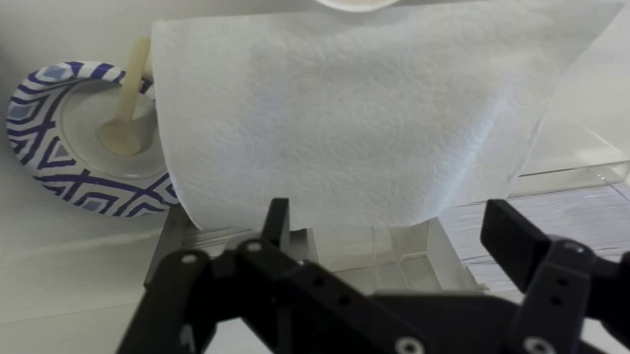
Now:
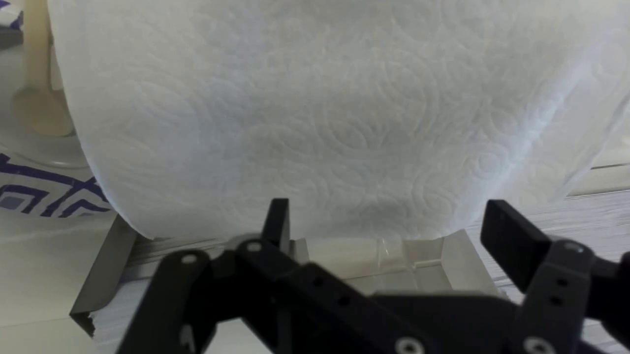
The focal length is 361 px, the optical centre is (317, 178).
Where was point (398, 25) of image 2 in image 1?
[373, 80]
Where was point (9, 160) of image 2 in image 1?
[89, 173]
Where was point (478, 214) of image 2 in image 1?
[442, 206]
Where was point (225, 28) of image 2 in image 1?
[264, 85]
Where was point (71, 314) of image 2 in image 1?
[145, 284]
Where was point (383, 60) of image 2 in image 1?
[365, 102]
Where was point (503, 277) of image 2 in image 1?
[469, 258]
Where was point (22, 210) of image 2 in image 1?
[100, 211]
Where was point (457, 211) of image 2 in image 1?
[426, 204]
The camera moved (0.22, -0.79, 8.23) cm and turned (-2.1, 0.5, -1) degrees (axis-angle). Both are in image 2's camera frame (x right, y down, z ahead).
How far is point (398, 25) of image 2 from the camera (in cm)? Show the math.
In image 1: (373, 80)
Lens distortion: small
Without the rotation = (373, 80) rotated by (2.1, -0.5, 1) degrees = (372, 67)
Disparity in y = 67 − 25 = 42 px
Pixels from centre = 67 − 178 = -111 px
Depth = (focal length × move down − pixels from centre × move ahead) ÷ disparity = (361 × (-0.79) − (-111) × 8.23) ÷ 42 = (-285.19 − (-913.53)) ÷ 42 = 628.34 ÷ 42 = 15.0 cm
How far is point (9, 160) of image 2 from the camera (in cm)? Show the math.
In image 1: (89, 173)
Lens distortion: small
Without the rotation = (89, 173) rotated by (2.1, -0.5, 1) degrees = (84, 156)
Disparity in x = 84 − 9 = 75 px
Pixels from centre = 84 − 317 = -233 px
Depth = (focal length × move right − pixels from centre × move ahead) ÷ disparity = (361 × 0.22 − (-233) × 8.23) ÷ 75 = (79.42 − (-1917.59)) ÷ 75 = 1997.01 ÷ 75 = 26.6 cm
